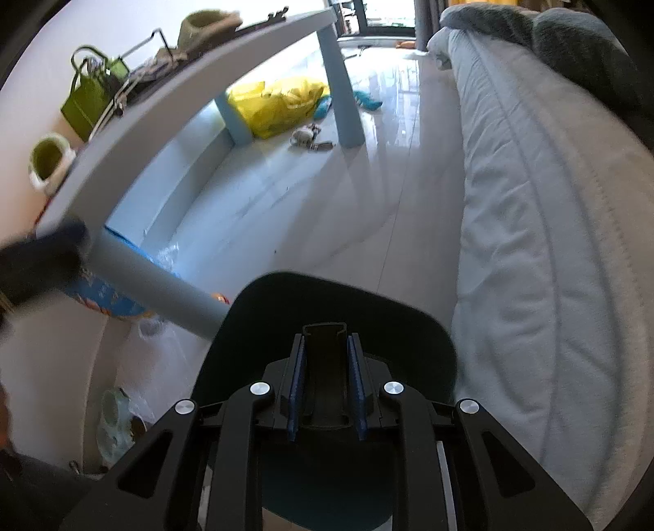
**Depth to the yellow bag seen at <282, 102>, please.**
~75.2 centimeters

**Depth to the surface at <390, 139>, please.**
~69.9 centimeters

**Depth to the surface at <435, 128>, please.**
~68.7 centimeters

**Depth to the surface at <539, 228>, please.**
~11.5 centimeters

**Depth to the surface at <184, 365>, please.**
~52.2 centimeters

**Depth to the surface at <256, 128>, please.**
~82.4 centimeters

